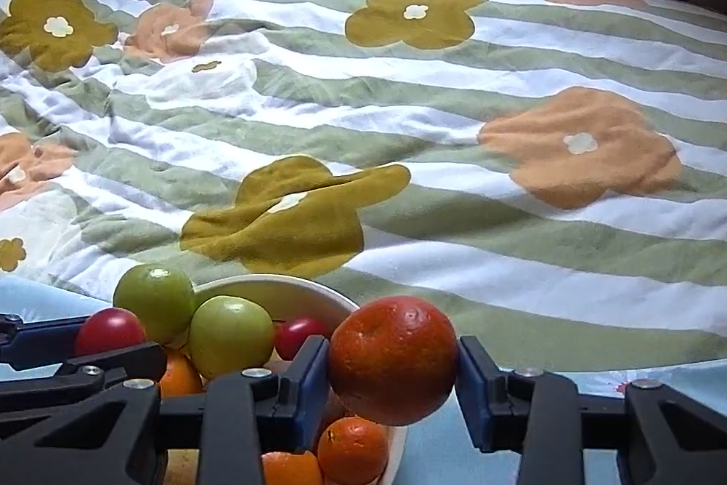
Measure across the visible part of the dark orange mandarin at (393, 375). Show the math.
Real span ≈ 3.4 cm
Opposite edges: (393, 297), (393, 425)
Span in pixels = 425 − 297 = 128 px
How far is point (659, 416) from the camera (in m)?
0.076
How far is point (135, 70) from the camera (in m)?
1.072
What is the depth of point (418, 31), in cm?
99.5
